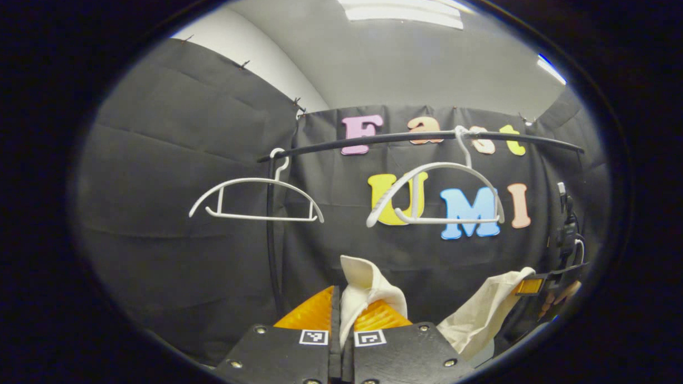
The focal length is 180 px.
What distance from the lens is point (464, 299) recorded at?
56.6 cm

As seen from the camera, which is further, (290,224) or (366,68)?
(366,68)

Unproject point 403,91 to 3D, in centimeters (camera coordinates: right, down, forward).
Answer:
(98.6, -183.0, 229.8)

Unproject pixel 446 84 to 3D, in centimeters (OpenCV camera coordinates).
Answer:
(158.1, -185.5, 186.0)

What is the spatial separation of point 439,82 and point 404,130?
197.6cm

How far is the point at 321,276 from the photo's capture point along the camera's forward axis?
32.97 inches

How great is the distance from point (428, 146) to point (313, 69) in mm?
2377

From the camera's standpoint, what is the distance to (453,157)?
0.835 metres

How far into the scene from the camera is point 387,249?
795mm

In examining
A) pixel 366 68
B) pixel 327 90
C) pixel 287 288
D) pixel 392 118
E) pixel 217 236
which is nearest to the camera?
pixel 217 236

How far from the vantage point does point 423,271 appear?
708 millimetres

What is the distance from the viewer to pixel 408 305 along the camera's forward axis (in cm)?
66.4

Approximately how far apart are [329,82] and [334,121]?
1.831 m

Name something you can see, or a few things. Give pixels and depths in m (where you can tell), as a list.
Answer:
- thin black clothes rail (375, 141): 0.356 m
- cream fabric garment (369, 286)
- light panel (400, 6)

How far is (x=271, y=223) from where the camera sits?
1.479ft

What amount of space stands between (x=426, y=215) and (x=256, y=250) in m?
0.905

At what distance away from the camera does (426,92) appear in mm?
2176

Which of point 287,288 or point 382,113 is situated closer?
point 287,288
